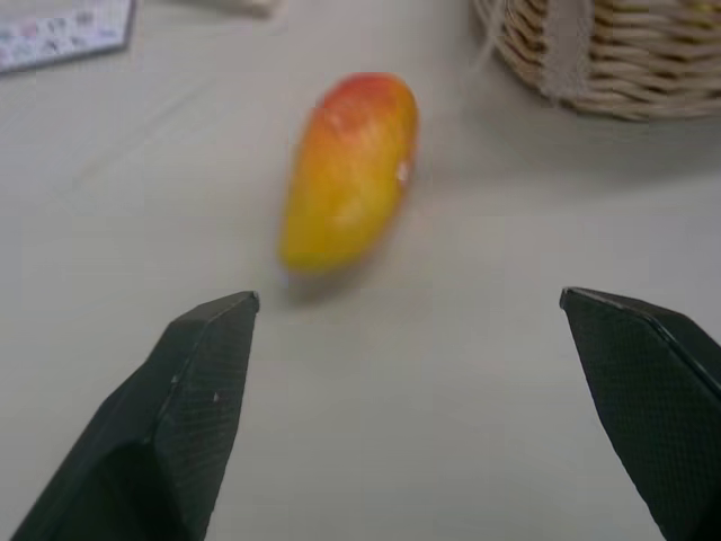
**Question:** How far does the camera sit from point (135, 144), in centimetres? A rough figure will do. Write numbers in words.
**Answer:** twenty-nine centimetres

**Question:** How far does the camera sit from point (573, 118), in centimetres? A rough figure will do. Write numbers in words.
**Answer:** twenty-five centimetres

**Question:** How far does the camera sit from point (585, 60), in centimetres? A rough figure will do. Write numbers in words.
**Answer:** twenty-one centimetres

**Question:** How far does the camera sit from point (349, 223), in centimetres? A rough figure will do. Write numbers in words.
**Answer:** nineteen centimetres

